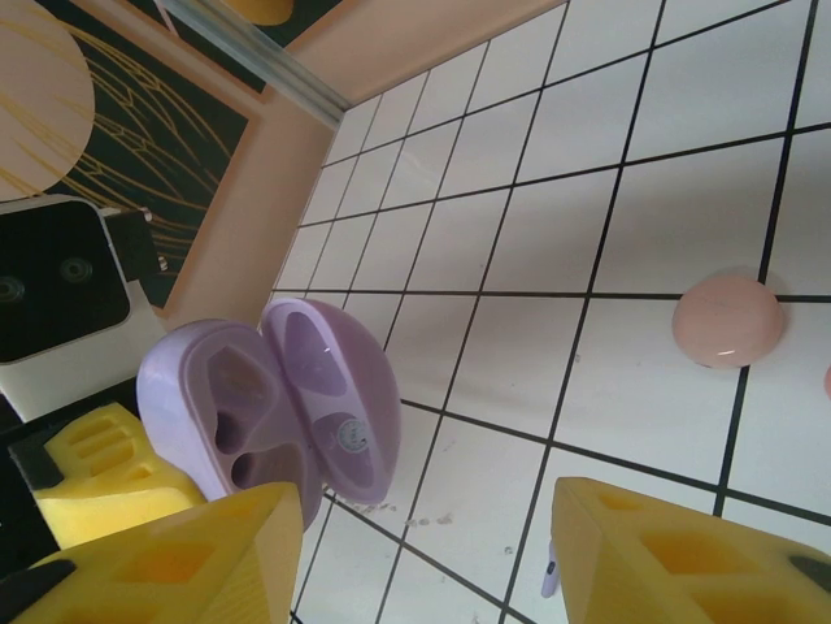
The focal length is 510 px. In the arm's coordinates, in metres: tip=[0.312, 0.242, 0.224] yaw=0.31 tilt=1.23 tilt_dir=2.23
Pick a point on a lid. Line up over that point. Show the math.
Lid: pixel (335, 397)
Going straight down, the gripper lands at: (779, 603)
Offset right in the picture ≈ -0.013 m
Offset up in the picture ≈ 0.022 m
Picture right, in the arm's axes = (cos(yaw), sin(yaw)) = (cos(0.31), sin(0.31)) = (0.952, 0.305)
Picture up, in the arm's axes = (-sin(yaw), cos(yaw)) = (-0.305, 0.952)
Move = offset right × picture right + offset up × picture up = -0.013 × (0.952, 0.305) + 0.022 × (-0.305, 0.952) = (-0.019, 0.017) m
Goal = tip + move = (0.312, 0.242) + (-0.019, 0.017) = (0.293, 0.259) m
Length of the move = √((-0.019)² + 0.017²) = 0.025 m
Lined up before the move (within 0.02 m)? 0.025 ≥ 0.02, so no
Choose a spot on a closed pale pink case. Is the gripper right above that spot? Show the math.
Closed pale pink case: pixel (726, 320)
Going straight down, the gripper lands at: (779, 603)
Offset right in the picture ≈ 0.029 m, after correcting for the viewing angle (in raw pixels, the point is left of the landing spot)
Offset up in the picture ≈ 0.119 m
Picture right, in the arm's axes = (cos(yaw), sin(yaw)) = (cos(0.31), sin(0.31)) = (0.952, 0.305)
Picture up, in the arm's axes = (-sin(yaw), cos(yaw)) = (-0.305, 0.952)
Move = offset right × picture right + offset up × picture up = 0.029 × (0.952, 0.305) + 0.119 × (-0.305, 0.952) = (-0.009, 0.122) m
Goal = tip + move = (0.312, 0.242) + (-0.009, 0.122) = (0.303, 0.364) m
Length of the move = √((-0.009)² + 0.122²) = 0.122 m
Lined up (within 0.02 m)? 0.122 ≥ 0.02, so no
